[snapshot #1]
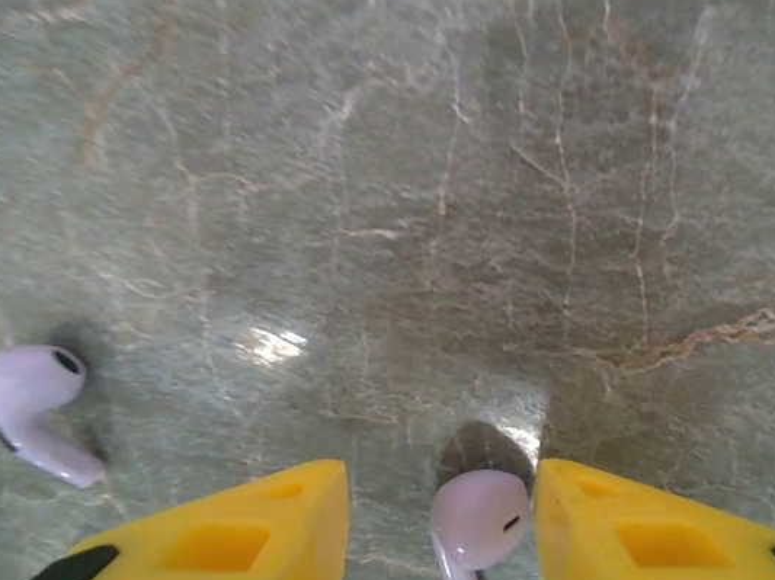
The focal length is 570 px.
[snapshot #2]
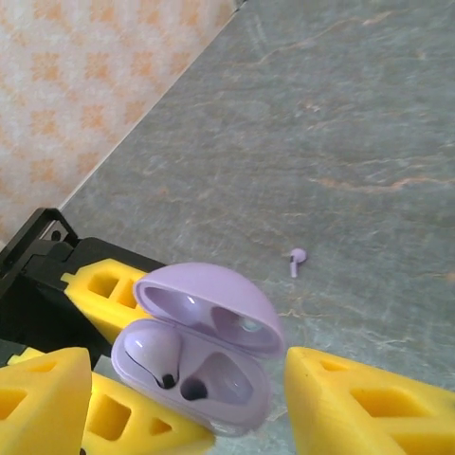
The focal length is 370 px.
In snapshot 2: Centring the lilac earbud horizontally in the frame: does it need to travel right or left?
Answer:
Right
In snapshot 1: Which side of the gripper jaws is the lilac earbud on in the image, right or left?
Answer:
Left
